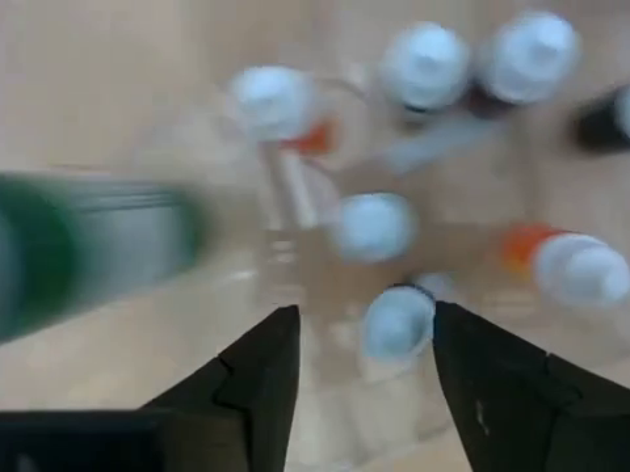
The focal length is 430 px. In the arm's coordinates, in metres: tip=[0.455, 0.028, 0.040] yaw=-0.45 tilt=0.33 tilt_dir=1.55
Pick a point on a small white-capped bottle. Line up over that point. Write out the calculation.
Small white-capped bottle: pixel (398, 321)
Where the gripper would land: (369, 290)
Offset right in the image ≈ 0.010 m
Offset up in the image ≈ -0.004 m
Image right, in the arm's axes = (cos(yaw), sin(yaw)) = (cos(-0.45), sin(-0.45)) = (0.900, -0.435)
Image up, in the arm's axes = (-sin(yaw), cos(yaw)) = (0.435, 0.900)
Move = offset right * image right + offset up * image up = 0.010 * (0.900, -0.435) + (-0.004) * (0.435, 0.900) = (0.007, -0.008) m
New position = tip + move = (0.455, 0.028) + (0.007, -0.008) = (0.462, 0.020) m
Length of the move = sqrt(0.007^2 + (-0.008)^2) = 0.011 m
Lined up to begin with (within 0.02 m)? 0.011 < 0.02, so yes
